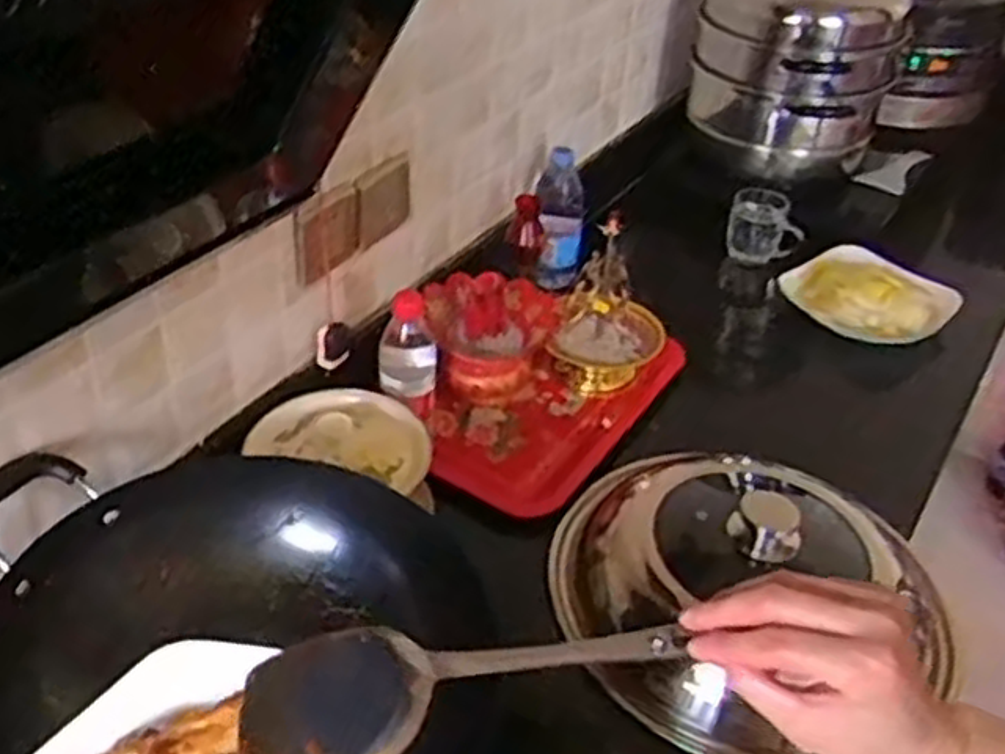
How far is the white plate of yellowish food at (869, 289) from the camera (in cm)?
134.2
